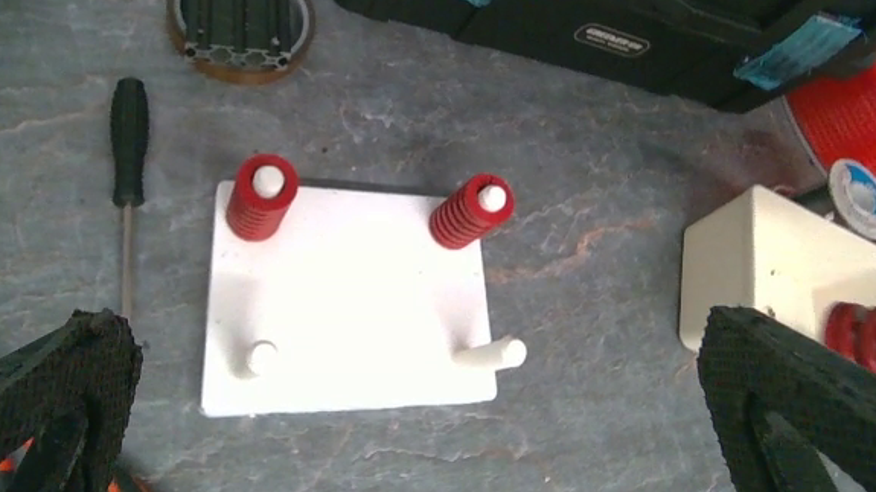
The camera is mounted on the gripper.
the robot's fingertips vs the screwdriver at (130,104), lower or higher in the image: lower
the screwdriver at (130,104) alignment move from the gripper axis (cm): 17.6 to the left and 3.3 down
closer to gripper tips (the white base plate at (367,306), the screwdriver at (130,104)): white base plate
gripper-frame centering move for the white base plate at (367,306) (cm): 4.7 to the left and 13.9 down
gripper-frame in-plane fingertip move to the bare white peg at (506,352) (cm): 2.6 to the right and 13.1 down
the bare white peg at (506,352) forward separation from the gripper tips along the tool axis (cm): 15.3
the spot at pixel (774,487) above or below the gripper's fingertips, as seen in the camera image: below
